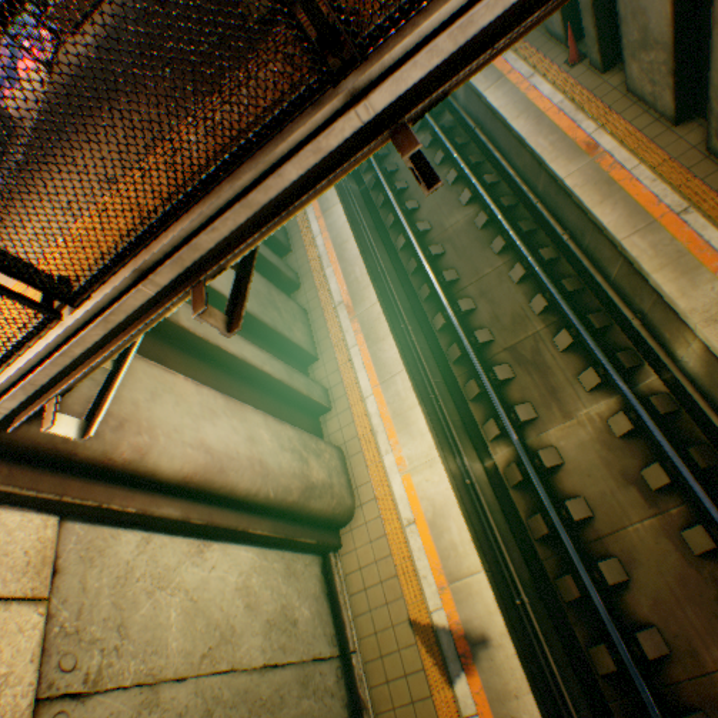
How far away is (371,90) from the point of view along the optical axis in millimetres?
2747

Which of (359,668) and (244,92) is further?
(359,668)

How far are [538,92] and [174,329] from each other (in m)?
9.56

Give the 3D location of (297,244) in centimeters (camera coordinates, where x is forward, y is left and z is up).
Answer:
(1317, 173, 324)

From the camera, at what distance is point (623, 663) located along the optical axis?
21.0ft

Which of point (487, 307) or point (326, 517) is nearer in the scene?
point (326, 517)

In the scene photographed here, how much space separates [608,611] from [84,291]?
7892mm

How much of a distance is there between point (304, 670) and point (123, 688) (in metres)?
2.81

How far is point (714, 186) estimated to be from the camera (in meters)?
7.39

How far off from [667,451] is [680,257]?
3.11 m

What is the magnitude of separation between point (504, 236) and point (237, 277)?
8058 mm

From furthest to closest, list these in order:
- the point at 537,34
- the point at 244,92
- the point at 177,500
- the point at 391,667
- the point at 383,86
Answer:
the point at 537,34
the point at 391,667
the point at 177,500
the point at 244,92
the point at 383,86

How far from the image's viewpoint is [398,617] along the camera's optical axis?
7.29m

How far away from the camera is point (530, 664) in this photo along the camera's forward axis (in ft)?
21.3

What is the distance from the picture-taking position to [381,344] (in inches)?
390

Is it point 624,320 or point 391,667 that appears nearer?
point 391,667

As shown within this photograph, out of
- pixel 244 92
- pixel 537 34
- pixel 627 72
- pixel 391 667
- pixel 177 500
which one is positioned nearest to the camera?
pixel 244 92

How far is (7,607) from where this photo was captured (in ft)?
13.4

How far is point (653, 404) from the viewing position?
7.51 m

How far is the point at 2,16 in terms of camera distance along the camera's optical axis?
211 cm

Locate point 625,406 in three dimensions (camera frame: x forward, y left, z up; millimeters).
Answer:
(7872, -4700, -834)

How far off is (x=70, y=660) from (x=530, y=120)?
39.5 ft

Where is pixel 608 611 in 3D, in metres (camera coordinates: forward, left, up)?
(6.68, -3.77, -3.81)
